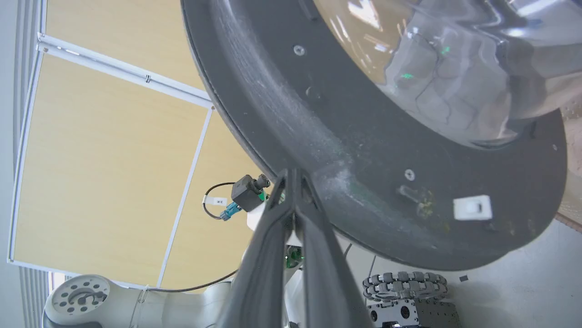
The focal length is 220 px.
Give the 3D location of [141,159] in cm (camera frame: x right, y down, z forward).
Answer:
(-63.7, -0.9, 95.1)

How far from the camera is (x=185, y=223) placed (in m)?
0.990

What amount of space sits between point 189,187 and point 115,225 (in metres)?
0.367

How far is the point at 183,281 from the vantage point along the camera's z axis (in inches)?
41.54

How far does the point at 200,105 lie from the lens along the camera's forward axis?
96.7 cm

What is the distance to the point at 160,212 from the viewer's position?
0.987 m

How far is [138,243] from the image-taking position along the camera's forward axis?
0.985 m

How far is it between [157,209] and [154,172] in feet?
0.555

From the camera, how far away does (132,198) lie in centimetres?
97.1

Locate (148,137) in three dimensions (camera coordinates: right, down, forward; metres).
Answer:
(-0.601, -0.102, 0.942)

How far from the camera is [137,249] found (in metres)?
0.988

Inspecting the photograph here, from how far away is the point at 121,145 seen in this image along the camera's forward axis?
3.053 ft

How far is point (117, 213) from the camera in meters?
0.967

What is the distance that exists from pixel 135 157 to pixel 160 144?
124 millimetres

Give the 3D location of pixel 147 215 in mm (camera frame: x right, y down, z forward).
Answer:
(-632, 242, 982)

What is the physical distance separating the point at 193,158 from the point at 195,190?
0.144 m
